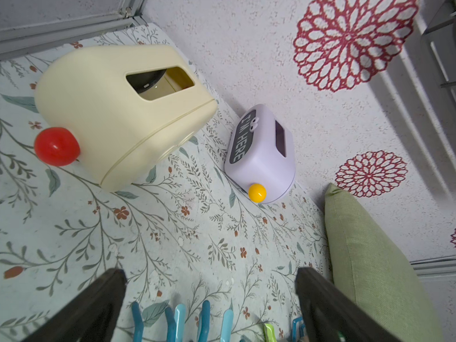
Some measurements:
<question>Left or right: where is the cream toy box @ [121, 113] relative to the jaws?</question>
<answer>left</answer>
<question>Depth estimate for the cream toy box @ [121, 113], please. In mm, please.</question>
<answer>about 156 mm</answer>
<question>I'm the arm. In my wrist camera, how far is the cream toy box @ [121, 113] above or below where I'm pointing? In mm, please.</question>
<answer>56 mm up</answer>
